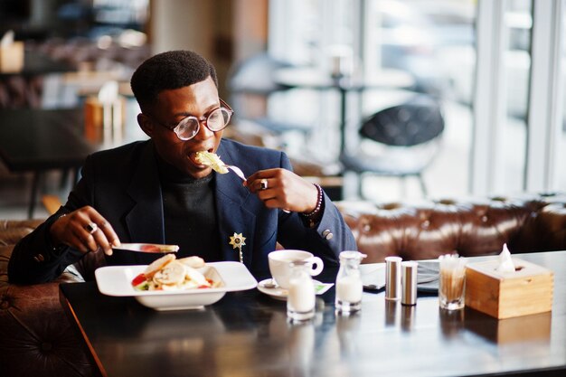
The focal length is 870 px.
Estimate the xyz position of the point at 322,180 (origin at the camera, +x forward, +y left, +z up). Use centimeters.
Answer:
(402, -18, 4)

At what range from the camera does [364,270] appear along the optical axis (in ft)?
7.38

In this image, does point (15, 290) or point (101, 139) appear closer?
point (15, 290)

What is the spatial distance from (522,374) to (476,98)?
3.61 m

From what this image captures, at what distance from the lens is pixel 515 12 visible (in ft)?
15.3

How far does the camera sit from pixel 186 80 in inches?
86.4

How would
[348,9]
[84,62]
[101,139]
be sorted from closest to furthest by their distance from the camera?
[101,139], [348,9], [84,62]

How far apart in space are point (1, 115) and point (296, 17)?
397cm

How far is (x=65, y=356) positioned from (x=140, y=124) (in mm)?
684

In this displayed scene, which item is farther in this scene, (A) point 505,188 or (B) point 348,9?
(B) point 348,9

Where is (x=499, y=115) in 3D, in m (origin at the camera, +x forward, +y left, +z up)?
(4.92, -1.22, 0.41)

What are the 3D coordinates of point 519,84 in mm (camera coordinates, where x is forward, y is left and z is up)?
(4684, -1269, 558)

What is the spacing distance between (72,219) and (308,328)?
0.65 meters

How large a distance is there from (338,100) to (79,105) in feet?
7.87

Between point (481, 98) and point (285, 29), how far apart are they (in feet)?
14.3

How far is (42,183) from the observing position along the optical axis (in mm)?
6559

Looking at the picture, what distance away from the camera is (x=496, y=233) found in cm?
323

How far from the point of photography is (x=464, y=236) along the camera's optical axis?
3219mm

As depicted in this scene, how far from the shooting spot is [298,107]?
875cm

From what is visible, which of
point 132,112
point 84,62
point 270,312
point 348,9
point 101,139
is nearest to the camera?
point 270,312

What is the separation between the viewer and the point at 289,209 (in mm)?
2141

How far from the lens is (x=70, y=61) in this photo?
9570mm
